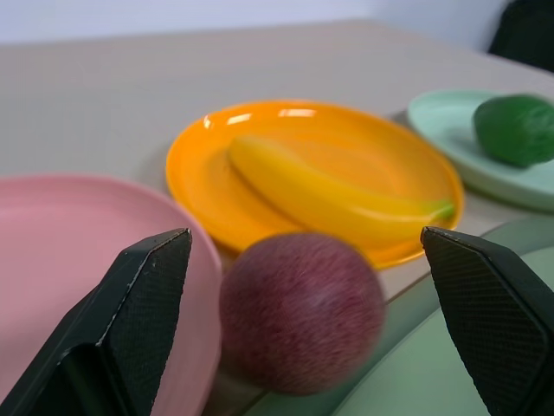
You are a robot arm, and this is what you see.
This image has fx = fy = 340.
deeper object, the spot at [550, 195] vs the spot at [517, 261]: the spot at [550, 195]
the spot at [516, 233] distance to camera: 0.226 m
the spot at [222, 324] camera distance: 0.129 m
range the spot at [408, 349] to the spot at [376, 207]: 0.083 m
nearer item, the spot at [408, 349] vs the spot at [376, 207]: the spot at [408, 349]
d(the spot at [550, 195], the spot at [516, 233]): 0.045 m
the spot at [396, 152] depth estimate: 0.285 m
